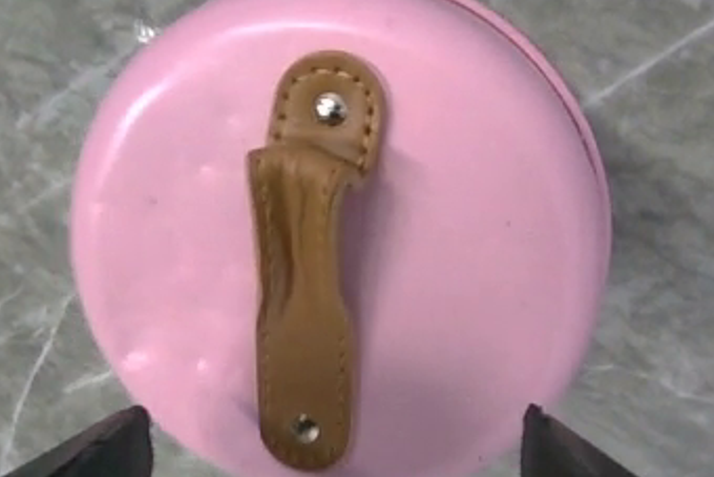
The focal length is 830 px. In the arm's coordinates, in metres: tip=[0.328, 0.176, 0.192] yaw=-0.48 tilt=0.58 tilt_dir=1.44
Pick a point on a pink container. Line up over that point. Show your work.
Pink container: at (477, 230)
Going straight down, the gripper lands at: (348, 397)
Gap right in the picture ≈ 0.024 m
Gap up in the picture ≈ 0.035 m
Picture right, in the arm's axes = (cos(yaw), sin(yaw)) = (cos(-0.48), sin(-0.48)) = (0.887, -0.462)
Picture up, in the arm's axes = (-sin(yaw), cos(yaw)) = (0.462, 0.887)
Move = gap right × picture right + gap up × picture up = 0.024 × (0.887, -0.462) + 0.035 × (0.462, 0.887) = (0.037, 0.020) m
Target = tip + move = (0.328, 0.176) + (0.037, 0.020) = (0.365, 0.196) m
Length of the move = √(0.037² + 0.020²) = 0.042 m
Lined up before moving (within 0.02 m)? 0.042 ≥ 0.02, so no
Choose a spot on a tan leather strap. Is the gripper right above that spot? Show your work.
Tan leather strap: at (328, 114)
Going straight down, the gripper lands at: (348, 397)
Gap right in the picture ≈ -0.003 m
Gap up in the picture ≈ 0.054 m
Picture right, in the arm's axes = (cos(yaw), sin(yaw)) = (cos(-0.48), sin(-0.48)) = (0.887, -0.462)
Picture up, in the arm's axes = (-sin(yaw), cos(yaw)) = (0.462, 0.887)
Move = gap right × picture right + gap up × picture up = -0.003 × (0.887, -0.462) + 0.054 × (0.462, 0.887) = (0.022, 0.049) m
Target = tip + move = (0.328, 0.176) + (0.022, 0.049) = (0.350, 0.225) m
Length of the move = √(0.022² + 0.049²) = 0.054 m
Lined up (within 0.02 m)? 0.054 ≥ 0.02, so no
